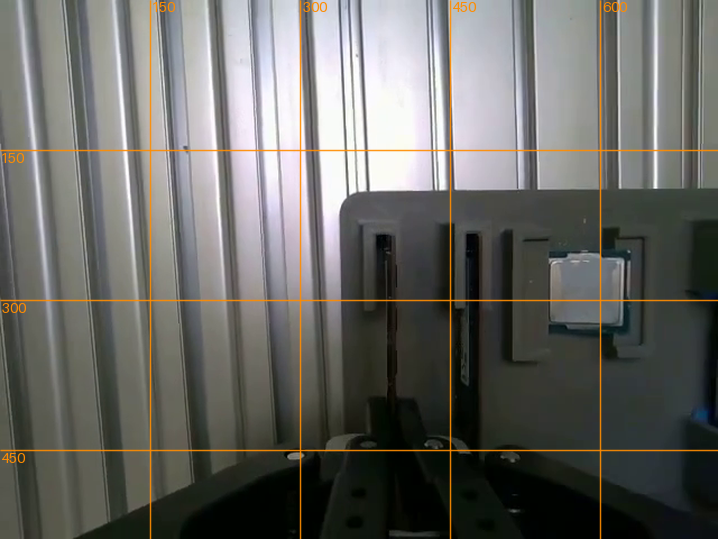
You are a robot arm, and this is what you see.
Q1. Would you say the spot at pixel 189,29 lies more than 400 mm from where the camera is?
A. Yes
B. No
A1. B

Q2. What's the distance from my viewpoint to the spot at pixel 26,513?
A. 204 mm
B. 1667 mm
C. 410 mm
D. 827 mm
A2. A

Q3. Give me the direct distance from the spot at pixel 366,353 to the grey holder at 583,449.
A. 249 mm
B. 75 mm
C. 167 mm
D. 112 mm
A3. D

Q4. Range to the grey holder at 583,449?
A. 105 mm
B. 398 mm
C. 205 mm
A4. C

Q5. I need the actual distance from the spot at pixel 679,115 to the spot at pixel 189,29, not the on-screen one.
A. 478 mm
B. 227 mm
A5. B

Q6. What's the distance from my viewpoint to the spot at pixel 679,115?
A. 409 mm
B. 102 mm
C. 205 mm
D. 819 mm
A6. C

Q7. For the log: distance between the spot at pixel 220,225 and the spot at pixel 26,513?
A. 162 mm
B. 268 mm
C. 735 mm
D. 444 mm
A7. A

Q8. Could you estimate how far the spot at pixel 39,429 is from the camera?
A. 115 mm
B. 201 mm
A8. B

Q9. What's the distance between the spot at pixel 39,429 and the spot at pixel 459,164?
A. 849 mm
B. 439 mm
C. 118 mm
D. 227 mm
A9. D

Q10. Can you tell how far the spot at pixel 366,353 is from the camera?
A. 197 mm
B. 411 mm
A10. A

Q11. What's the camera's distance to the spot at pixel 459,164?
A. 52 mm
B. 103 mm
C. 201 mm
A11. C

